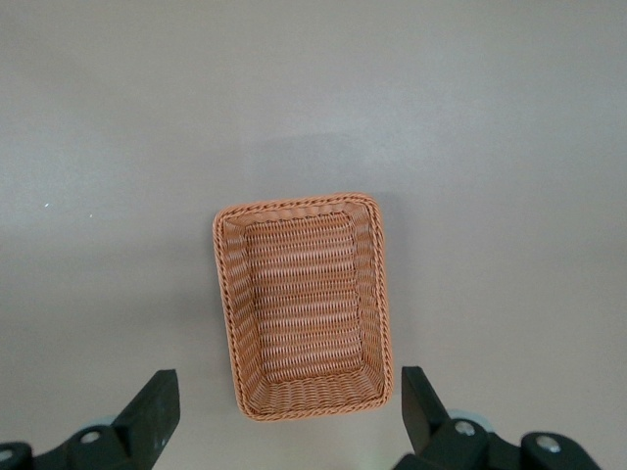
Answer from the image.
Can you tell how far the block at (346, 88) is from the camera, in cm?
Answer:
can't see any block
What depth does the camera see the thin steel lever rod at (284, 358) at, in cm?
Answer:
not visible
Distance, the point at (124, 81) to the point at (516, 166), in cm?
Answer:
62.2
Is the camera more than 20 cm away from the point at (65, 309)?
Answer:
yes
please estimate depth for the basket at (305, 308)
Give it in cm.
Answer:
62.2
